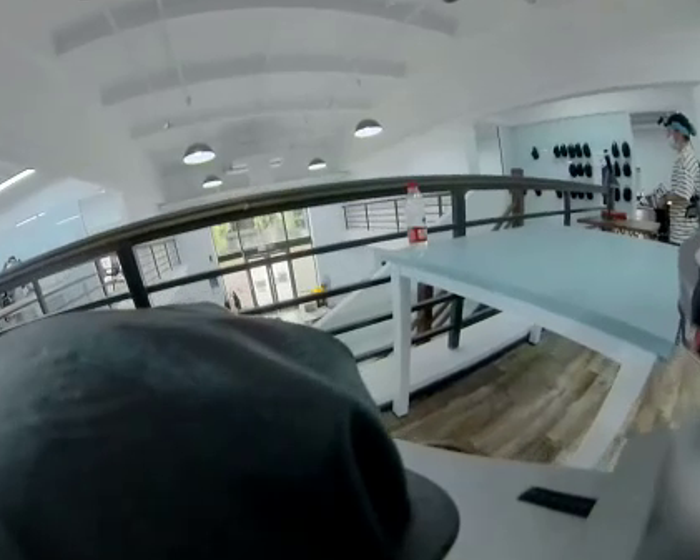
more distant of point 451,412 / point 464,128	point 464,128
farther object (point 160,100 | point 416,411)	point 160,100
proximity winner point 321,168 vs point 115,171	point 115,171
